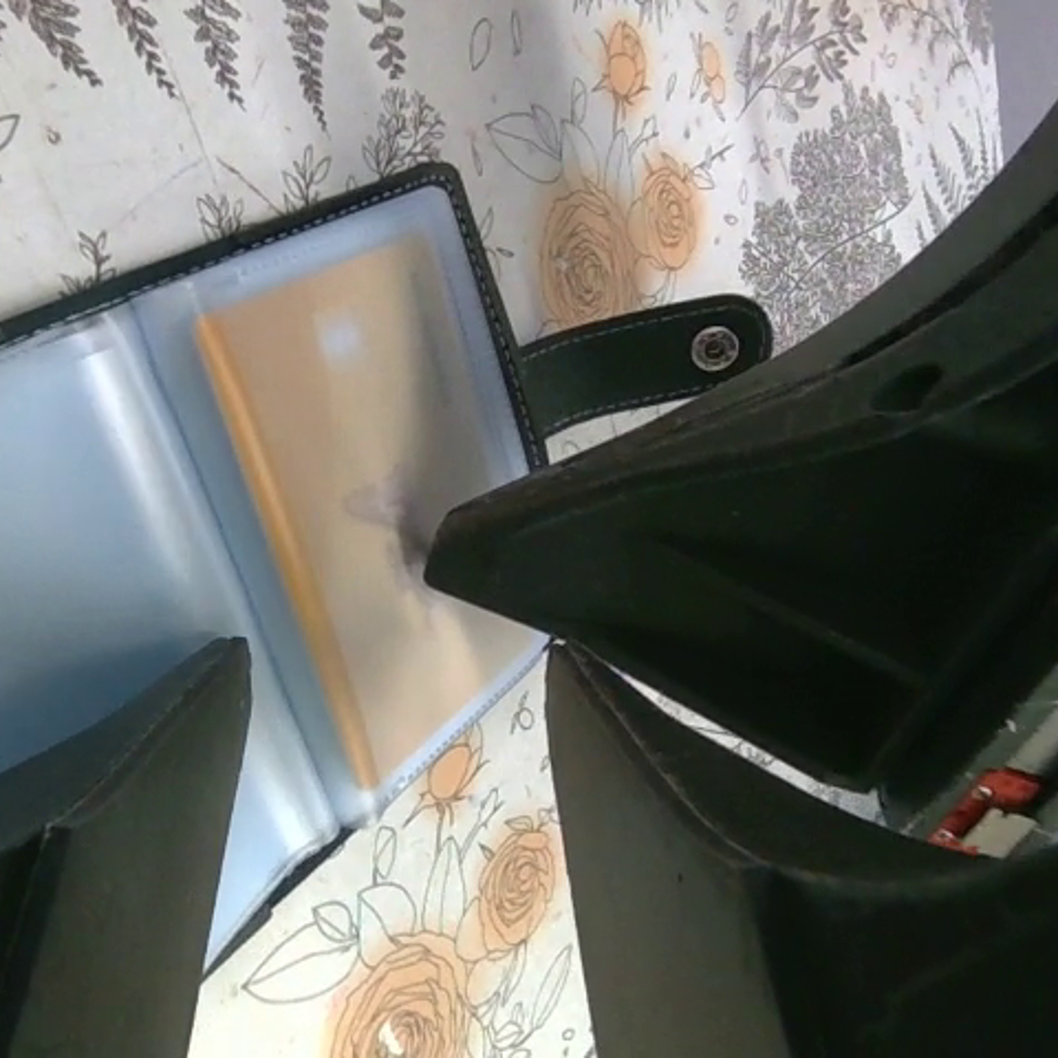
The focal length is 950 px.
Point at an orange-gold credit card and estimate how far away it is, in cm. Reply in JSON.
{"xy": [333, 353], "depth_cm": 16.6}
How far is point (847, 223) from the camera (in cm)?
33.4
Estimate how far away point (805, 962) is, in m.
0.056
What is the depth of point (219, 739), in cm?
12.9
